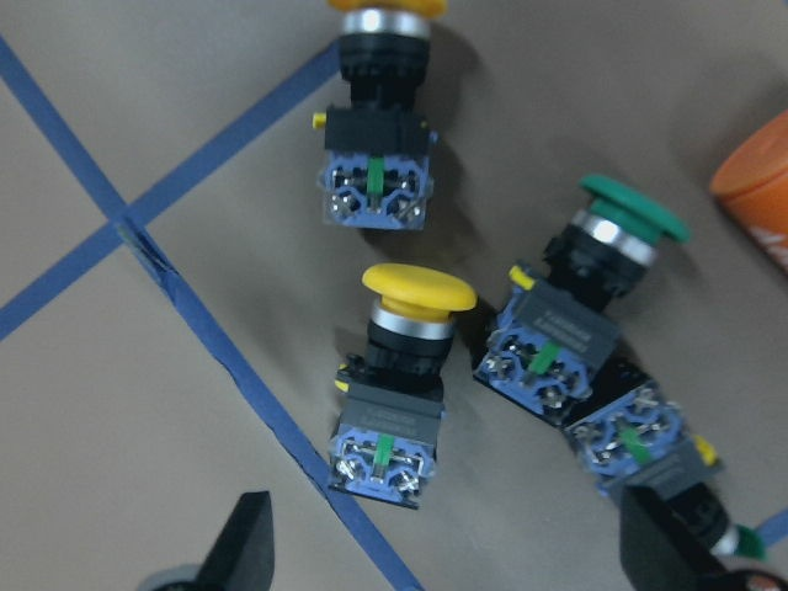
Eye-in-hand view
Looking through the wrist camera, the vertical separation between the gripper's forward line and the yellow mushroom-capped push button seen at (414,292) is 57 millimetres up.
Moving straight along its axis, the tool tip reaches the level of the green-capped push button seen at (619,203) after 22 millimetres.
In this image, the depth of the yellow mushroom-capped push button seen at (414,292) is roughly 178 millimetres.
The sideways and vertical offset from the gripper's axis to the green-capped push button seen at (619,203) is 55 millimetres to the right and 84 millimetres up.
The sideways correction needed to align the end effector with the yellow mushroom-capped push button seen at (414,292) is 7 millimetres to the left.
